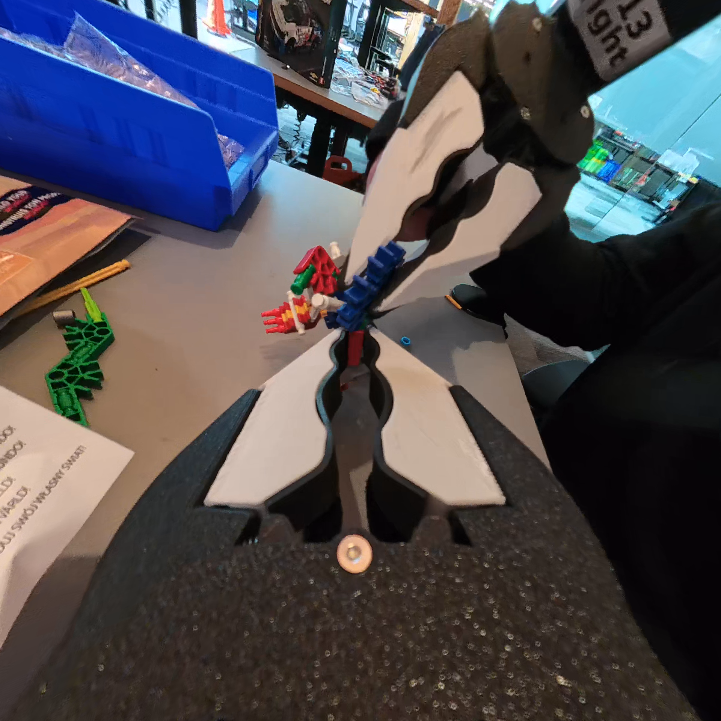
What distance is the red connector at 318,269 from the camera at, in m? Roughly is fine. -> about 0.13 meters
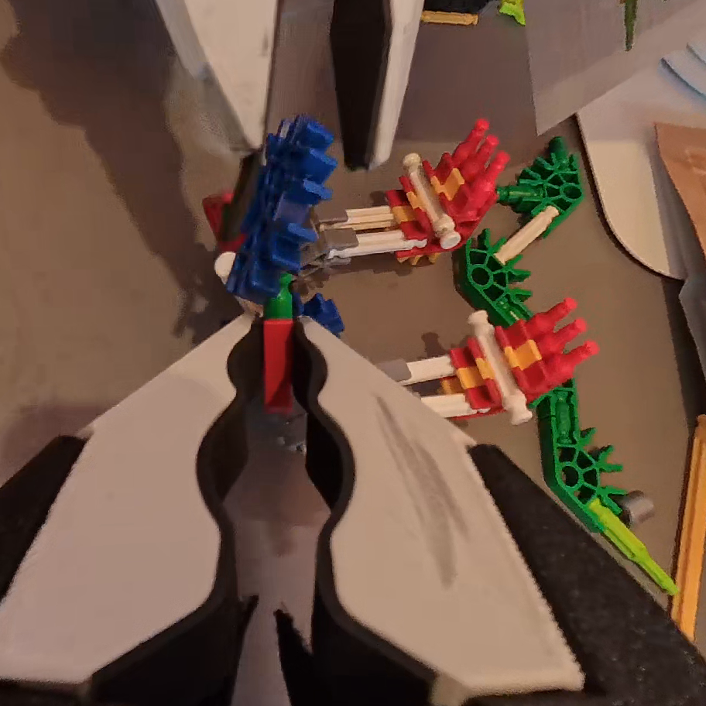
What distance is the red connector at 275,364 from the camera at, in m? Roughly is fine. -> about 0.13 meters
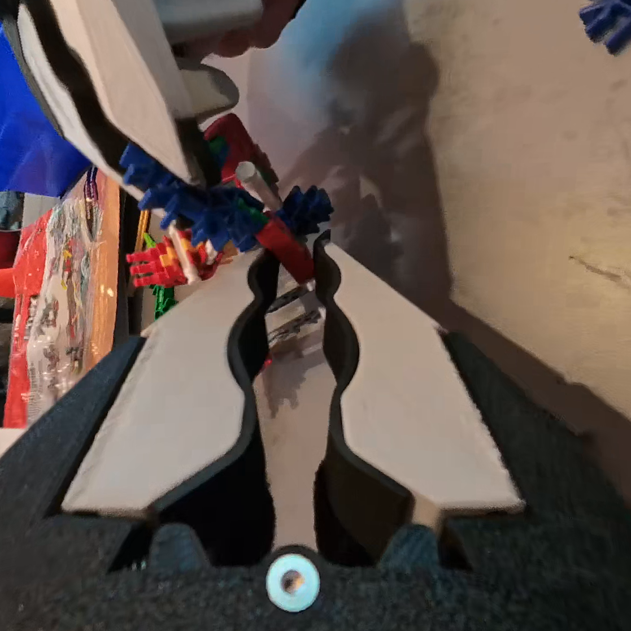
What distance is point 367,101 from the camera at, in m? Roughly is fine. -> about 0.19 meters
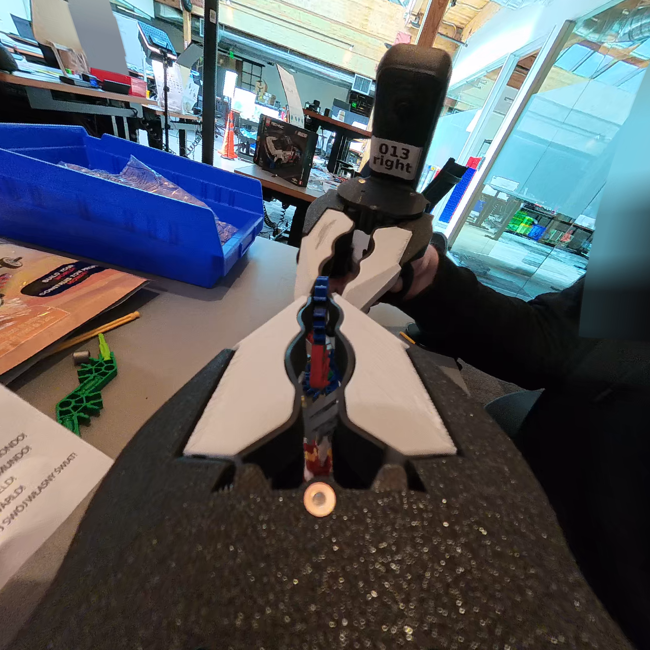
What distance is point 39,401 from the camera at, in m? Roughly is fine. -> about 0.19 meters
